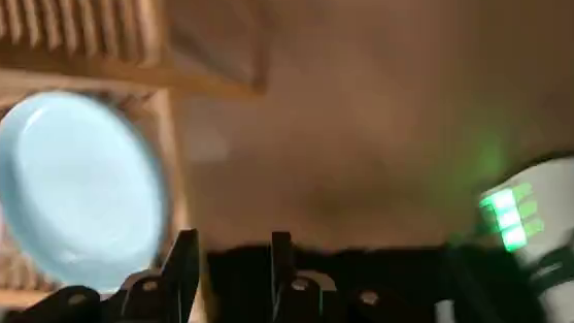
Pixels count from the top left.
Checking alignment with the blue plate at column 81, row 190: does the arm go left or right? left
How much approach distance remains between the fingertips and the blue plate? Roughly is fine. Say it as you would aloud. twenty-one centimetres
